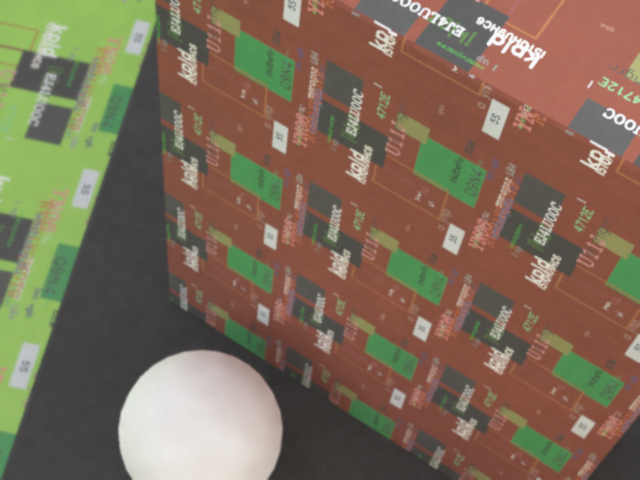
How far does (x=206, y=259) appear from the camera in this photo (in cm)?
44.8

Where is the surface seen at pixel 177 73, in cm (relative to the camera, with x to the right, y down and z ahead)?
(-4.1, -4.8, 36.3)

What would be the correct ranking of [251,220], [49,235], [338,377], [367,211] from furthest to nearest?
1. [49,235]
2. [338,377]
3. [251,220]
4. [367,211]

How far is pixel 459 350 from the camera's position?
391mm

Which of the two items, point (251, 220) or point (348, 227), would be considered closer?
point (348, 227)

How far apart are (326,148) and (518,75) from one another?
0.073 metres

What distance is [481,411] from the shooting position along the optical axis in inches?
16.29

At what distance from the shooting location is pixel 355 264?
1.272ft

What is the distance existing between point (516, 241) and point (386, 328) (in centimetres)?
9.0

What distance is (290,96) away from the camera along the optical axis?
338 mm

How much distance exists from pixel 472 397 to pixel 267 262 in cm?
8.1

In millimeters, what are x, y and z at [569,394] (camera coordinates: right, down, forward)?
(74, 46, 372)

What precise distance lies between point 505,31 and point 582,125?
0.099 ft

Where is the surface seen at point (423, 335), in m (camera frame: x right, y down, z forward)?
(0.033, 0.030, 0.397)

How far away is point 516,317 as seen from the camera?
0.357 meters

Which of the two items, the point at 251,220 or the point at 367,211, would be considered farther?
the point at 251,220

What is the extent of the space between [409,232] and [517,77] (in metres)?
0.077

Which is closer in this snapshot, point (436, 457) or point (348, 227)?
point (348, 227)

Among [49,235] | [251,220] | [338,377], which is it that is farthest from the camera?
[49,235]

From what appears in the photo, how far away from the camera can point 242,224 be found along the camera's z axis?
411 mm

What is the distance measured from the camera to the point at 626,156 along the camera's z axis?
281 millimetres

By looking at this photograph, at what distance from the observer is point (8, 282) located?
3.978 ft

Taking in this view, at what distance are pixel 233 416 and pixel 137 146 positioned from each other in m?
0.157
